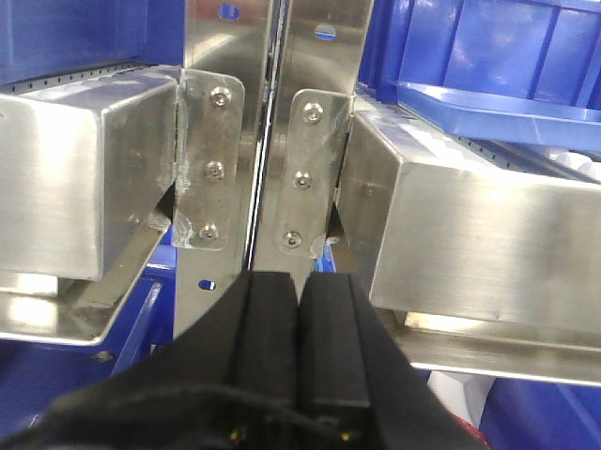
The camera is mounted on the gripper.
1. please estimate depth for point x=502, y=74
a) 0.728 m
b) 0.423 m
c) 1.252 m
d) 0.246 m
a
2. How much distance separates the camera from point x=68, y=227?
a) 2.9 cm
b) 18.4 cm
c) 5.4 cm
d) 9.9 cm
b
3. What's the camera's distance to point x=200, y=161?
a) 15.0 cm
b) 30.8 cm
b
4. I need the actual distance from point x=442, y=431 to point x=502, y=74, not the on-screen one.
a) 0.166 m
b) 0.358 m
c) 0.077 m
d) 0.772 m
d
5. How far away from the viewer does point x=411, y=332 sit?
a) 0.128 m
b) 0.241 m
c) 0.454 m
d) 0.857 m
b
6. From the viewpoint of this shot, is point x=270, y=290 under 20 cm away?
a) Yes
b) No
a
